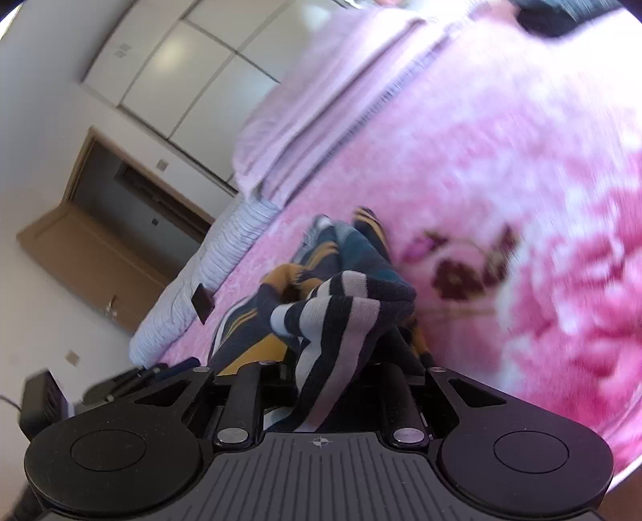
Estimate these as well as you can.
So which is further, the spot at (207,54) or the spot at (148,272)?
the spot at (148,272)

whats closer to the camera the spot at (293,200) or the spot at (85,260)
the spot at (293,200)

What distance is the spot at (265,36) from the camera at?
~5.1 ft

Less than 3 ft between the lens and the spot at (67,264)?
no

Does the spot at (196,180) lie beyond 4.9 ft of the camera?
yes

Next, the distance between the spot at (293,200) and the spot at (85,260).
~6.8 ft

